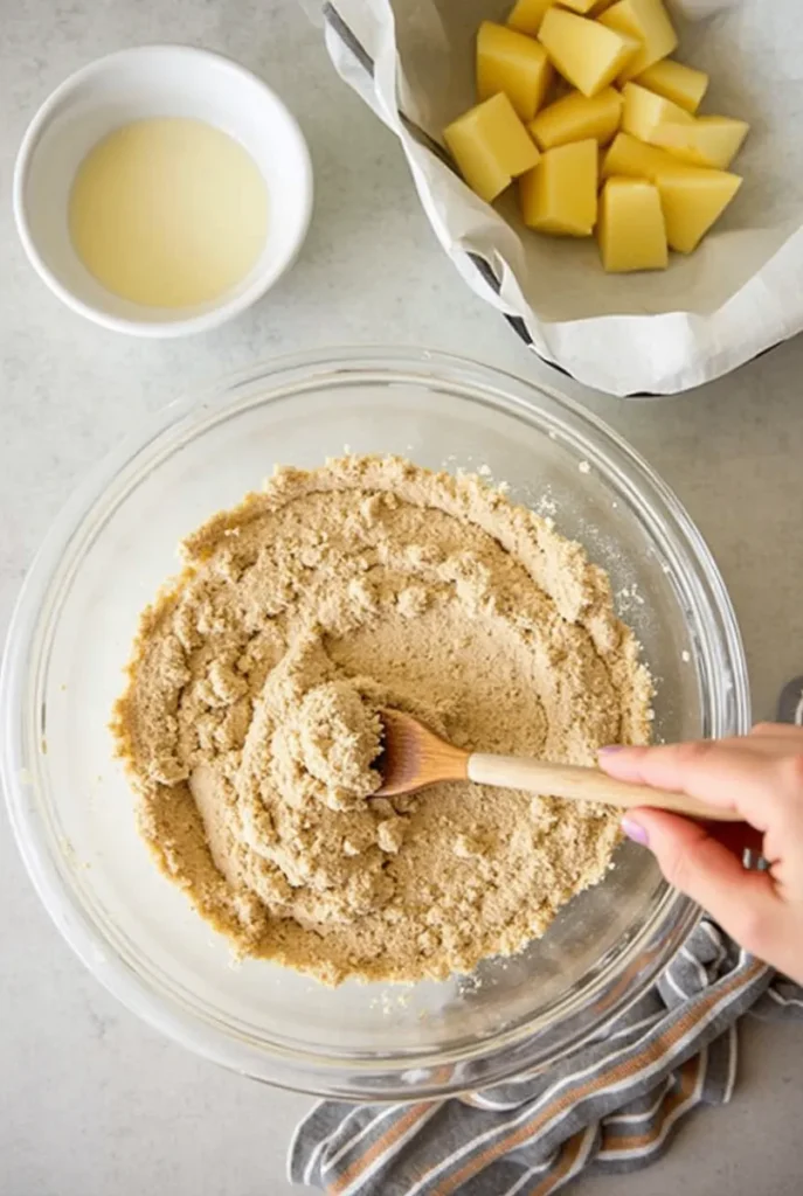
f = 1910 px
With the gripper opened to 1.7 inches, will the white ceramic bowl at (140, 101) fit between the fingers?
[A] No [B] Yes
Answer: A
Taking depth into account, what's the distance between the white ceramic bowl at (140, 101) and the wooden spoon at (542, 778)?
[A] 11 inches [B] 108 inches [C] 50 inches [D] 23 inches
Answer: A
